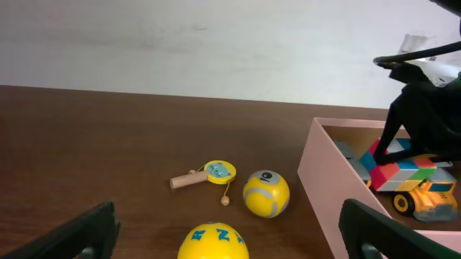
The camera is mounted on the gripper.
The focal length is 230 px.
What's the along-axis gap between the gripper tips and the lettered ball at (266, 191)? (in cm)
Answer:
14.3 cm
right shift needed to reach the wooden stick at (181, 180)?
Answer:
no
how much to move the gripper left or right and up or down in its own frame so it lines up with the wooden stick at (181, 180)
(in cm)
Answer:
left by 6.8 cm, down by 13.5 cm
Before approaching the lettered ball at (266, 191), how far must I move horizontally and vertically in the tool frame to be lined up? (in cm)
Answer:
right by 4.2 cm, down by 11.2 cm
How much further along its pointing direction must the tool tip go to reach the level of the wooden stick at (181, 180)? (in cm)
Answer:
19.0 cm
